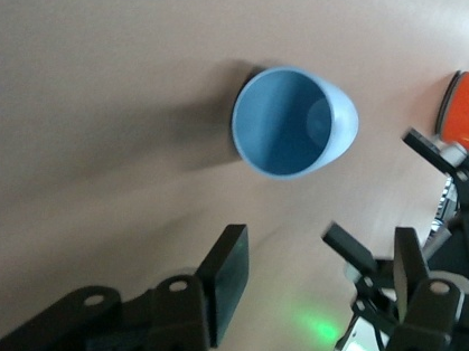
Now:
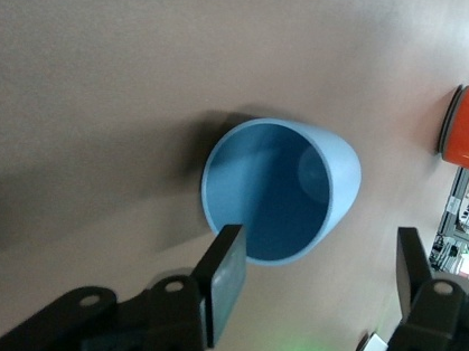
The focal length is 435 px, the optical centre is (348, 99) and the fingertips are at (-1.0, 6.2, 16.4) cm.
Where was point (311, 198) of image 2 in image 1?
[315, 142]
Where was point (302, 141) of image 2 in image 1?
[314, 90]
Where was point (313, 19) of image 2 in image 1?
out of view
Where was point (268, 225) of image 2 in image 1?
[283, 147]
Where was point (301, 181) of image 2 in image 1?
[308, 129]
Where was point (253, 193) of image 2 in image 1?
[270, 133]
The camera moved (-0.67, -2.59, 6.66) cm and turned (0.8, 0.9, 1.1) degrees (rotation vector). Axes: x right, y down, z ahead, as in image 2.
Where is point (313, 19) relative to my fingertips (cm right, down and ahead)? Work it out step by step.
In image 1: out of view, so can't triangulate
Depth ≈ 30.6 cm
Right of the camera = (x - centre x) × depth / focal length = (313 - 348) × 30.6 / 435 = -2.5 cm
Down from the camera = (y - centre y) × depth / focal length = (19 - 99) × 30.6 / 435 = -5.6 cm
From the fingertips = (right, down, depth) - fingertips = (-2.5, -5.6, 30.6) - (-1.0, 6.2, 16.4) = (-1.5, -11.8, 14.2) cm
If I closed now, would that point be between the fingertips? no
